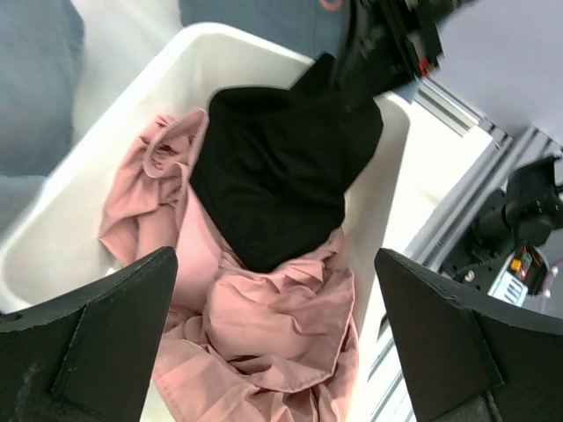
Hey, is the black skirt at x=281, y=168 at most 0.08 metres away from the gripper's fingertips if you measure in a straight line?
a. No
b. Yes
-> a
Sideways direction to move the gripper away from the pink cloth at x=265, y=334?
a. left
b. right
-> b
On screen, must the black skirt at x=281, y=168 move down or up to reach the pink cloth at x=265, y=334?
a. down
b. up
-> a
